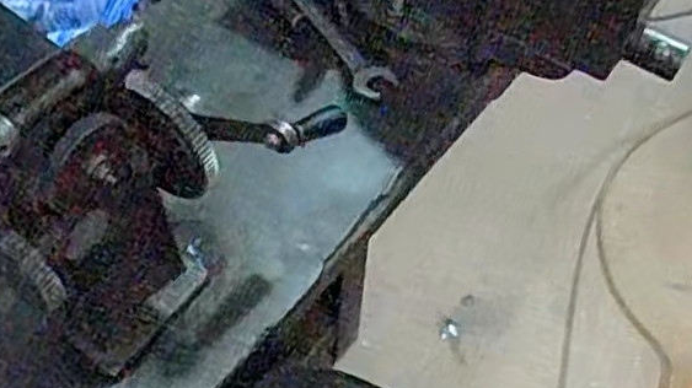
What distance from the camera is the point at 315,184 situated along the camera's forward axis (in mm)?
526

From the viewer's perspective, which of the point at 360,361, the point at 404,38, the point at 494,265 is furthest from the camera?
the point at 494,265

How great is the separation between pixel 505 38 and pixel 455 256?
655mm

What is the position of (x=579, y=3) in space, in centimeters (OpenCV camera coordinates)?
(16.5, -13.5, 54.0)

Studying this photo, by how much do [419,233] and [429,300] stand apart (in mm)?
112

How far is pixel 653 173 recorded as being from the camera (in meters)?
1.302

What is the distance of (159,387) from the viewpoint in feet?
1.399

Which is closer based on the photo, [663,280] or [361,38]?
[361,38]

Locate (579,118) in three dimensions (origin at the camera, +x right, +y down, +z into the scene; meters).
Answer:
(0.436, -0.142, 1.435)

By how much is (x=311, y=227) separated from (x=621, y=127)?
1.104m

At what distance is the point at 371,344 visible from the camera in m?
1.079

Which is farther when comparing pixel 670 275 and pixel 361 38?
pixel 670 275

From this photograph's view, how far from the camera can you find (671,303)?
48.07 inches

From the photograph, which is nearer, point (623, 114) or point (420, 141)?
point (420, 141)

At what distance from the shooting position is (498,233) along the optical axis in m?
1.251

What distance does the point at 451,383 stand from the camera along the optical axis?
1061 millimetres

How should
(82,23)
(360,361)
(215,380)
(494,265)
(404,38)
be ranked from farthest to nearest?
(494,265) > (360,361) > (404,38) > (82,23) > (215,380)

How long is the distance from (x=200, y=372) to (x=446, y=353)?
714 mm

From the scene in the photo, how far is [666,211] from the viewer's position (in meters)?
1.265

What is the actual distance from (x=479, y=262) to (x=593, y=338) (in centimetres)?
19.6

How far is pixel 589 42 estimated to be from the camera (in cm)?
56.8

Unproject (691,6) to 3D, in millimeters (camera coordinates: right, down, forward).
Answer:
(696, -378, 1543)

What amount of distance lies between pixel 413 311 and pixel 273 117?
2.058ft
